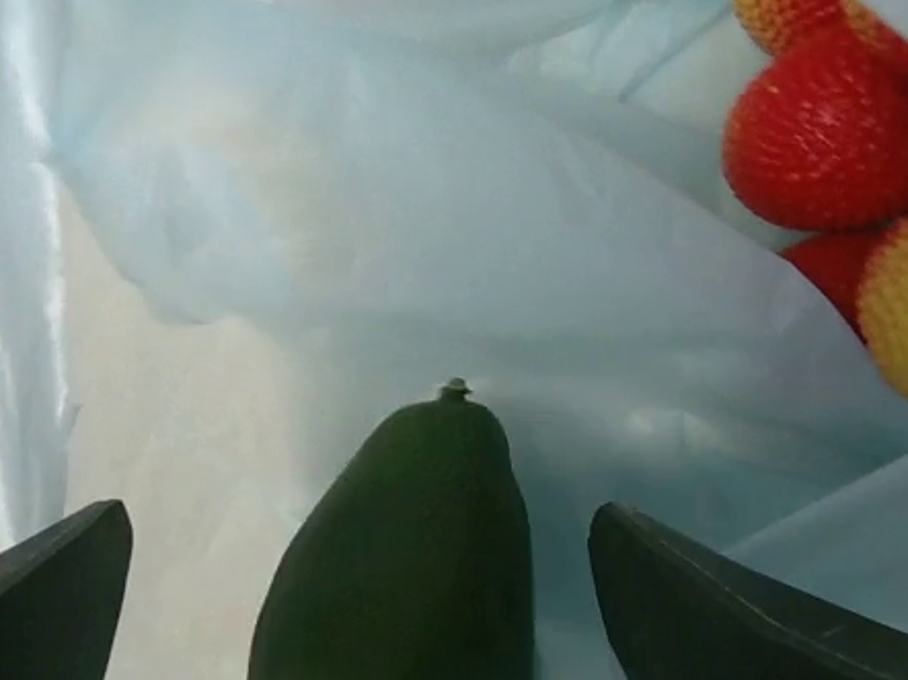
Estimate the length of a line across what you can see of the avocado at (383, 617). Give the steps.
Physical span ≈ 4.5 cm
Endpoints: (277, 575), (532, 677)
Apparent span = √((532 − 277)² + (677 − 575)²) = 275 px
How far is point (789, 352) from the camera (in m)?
0.161
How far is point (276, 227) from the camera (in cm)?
22.8
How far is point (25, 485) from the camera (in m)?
0.272
